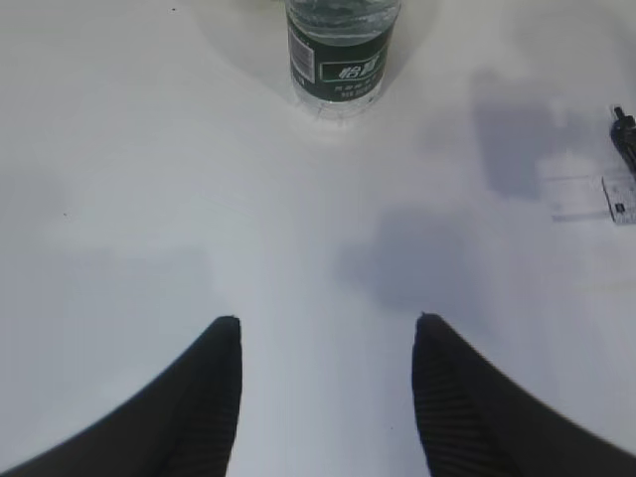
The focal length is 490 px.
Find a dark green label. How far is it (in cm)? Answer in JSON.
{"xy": [334, 74], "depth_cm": 27.5}
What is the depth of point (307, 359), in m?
0.28
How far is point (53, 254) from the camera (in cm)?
30.2
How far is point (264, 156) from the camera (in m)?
0.32
